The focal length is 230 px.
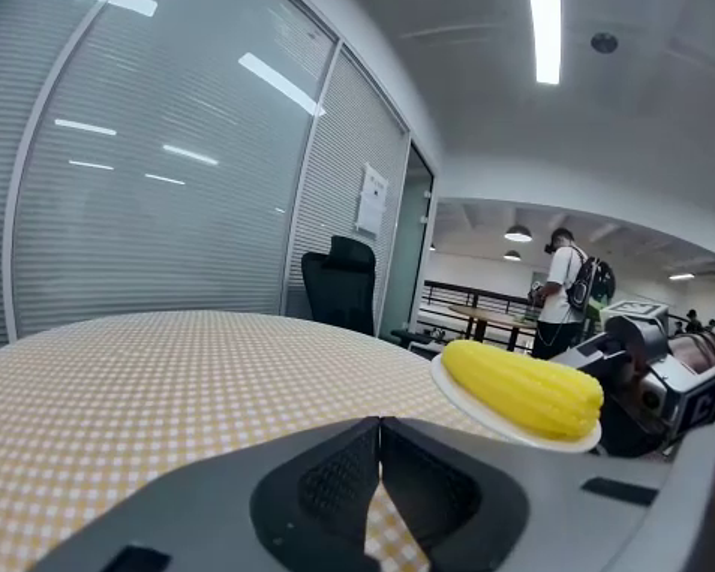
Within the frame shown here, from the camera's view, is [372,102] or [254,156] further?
[372,102]

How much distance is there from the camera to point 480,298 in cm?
259.6

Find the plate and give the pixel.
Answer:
(477,411)

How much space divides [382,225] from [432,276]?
196.0 cm

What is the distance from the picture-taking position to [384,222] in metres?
1.796

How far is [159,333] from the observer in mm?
432

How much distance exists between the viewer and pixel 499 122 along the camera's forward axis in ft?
7.208

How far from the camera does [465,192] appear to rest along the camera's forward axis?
2472mm

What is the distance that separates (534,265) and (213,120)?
3.635m

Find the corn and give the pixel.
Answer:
[522,390]

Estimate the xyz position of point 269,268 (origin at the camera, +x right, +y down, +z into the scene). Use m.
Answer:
(-0.406, -0.083, 1.014)

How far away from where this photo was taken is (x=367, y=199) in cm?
154.2

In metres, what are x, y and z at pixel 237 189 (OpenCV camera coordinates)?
(-0.475, -0.389, 0.825)

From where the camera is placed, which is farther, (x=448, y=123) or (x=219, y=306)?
(x=448, y=123)

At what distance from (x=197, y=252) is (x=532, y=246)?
3636mm

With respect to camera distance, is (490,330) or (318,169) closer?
(318,169)

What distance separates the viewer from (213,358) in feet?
1.240

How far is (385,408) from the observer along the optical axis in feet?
1.022

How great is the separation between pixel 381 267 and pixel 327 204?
0.778 m
